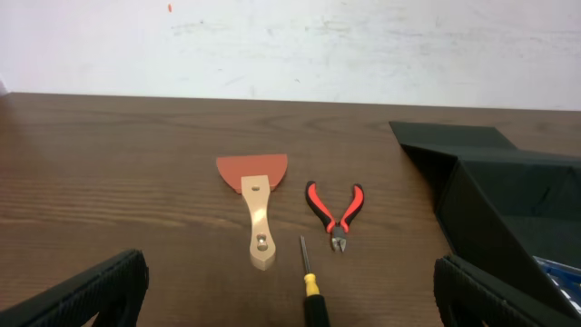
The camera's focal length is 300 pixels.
For alignment with the screwdriver at (315, 308), what lateral step should the arm take (cm)?
Answer: 1.9 cm to the right
Give the straight-line distance between the wooden handle at (255, 183) and the tool tip.
A. 12.9 cm
B. 27.5 cm
Answer: B. 27.5 cm
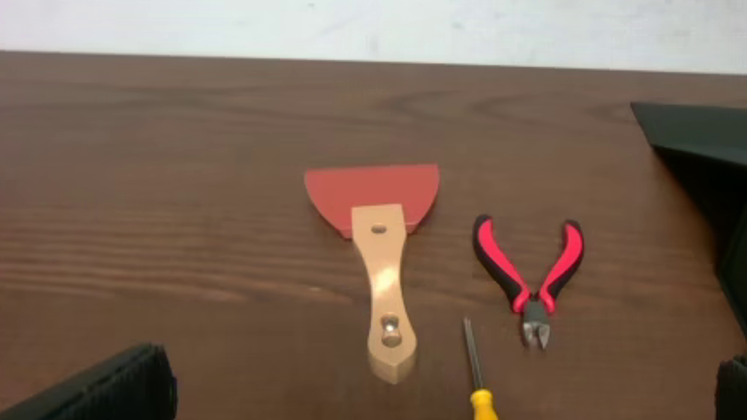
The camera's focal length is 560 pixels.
For alignment with the wooden handle at (378, 218), what lateral step should the arm take?
A. 4.6 cm to the left
B. 4.6 cm to the right
Answer: A. 4.6 cm to the left
